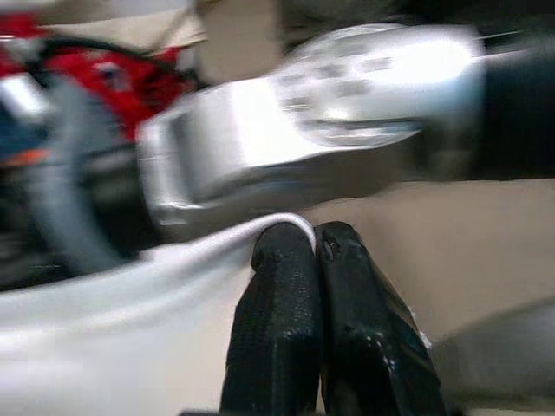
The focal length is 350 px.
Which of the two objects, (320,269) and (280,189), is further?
(280,189)

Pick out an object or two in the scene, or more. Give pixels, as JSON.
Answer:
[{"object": "white hem", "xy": [130, 285]}]

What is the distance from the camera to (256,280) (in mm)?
69

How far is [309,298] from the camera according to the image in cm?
6.4

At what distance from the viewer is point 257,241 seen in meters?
0.092

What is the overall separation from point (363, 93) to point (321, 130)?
18 mm

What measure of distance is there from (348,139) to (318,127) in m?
0.011

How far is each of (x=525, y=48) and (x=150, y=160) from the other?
12.7cm

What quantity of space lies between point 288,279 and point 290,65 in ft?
0.274

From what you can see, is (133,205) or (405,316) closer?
(405,316)

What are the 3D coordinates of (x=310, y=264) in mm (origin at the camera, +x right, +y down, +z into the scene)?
(6, 11, 72)

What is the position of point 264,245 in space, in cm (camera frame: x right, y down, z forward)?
(-0.4, 0.8, 8.1)

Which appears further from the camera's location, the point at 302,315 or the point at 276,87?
the point at 276,87

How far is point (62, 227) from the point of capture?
4.31 inches

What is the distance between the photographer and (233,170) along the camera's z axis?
0.110m

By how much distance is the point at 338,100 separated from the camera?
110 mm

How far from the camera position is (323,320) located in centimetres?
6.4

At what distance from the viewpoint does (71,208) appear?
0.368 ft
